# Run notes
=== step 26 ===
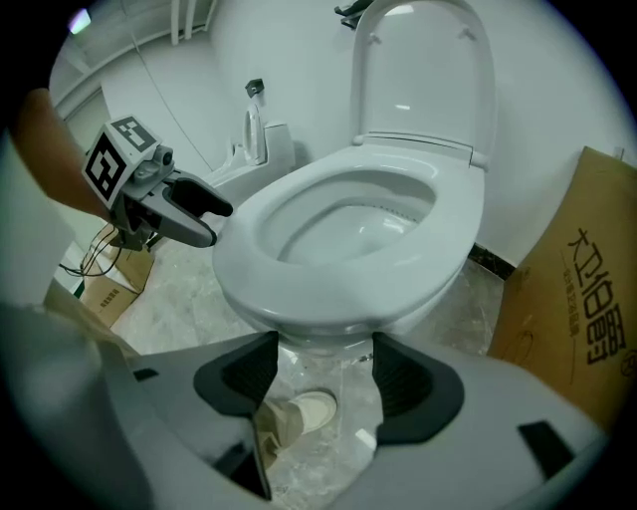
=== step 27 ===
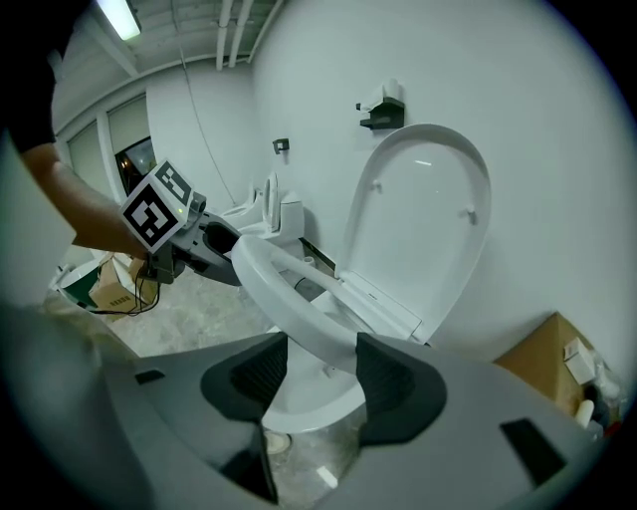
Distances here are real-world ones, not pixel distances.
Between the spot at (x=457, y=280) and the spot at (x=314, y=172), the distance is 111 cm.
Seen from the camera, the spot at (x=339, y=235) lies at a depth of 110 cm.
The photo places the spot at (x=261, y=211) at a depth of 172 cm.
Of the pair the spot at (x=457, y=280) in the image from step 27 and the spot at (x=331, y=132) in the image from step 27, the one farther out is the spot at (x=331, y=132) in the image from step 27.
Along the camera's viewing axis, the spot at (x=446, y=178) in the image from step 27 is 26 cm out.
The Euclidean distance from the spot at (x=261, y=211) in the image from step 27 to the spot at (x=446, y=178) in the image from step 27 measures 183 cm.
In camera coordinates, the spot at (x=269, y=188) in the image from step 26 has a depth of 27 cm.
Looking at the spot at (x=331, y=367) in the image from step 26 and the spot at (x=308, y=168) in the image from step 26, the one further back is the spot at (x=331, y=367) in the image from step 26.
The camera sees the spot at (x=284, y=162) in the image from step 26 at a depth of 97 cm.
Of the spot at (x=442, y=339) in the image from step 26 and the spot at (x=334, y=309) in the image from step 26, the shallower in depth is the spot at (x=334, y=309) in the image from step 26.
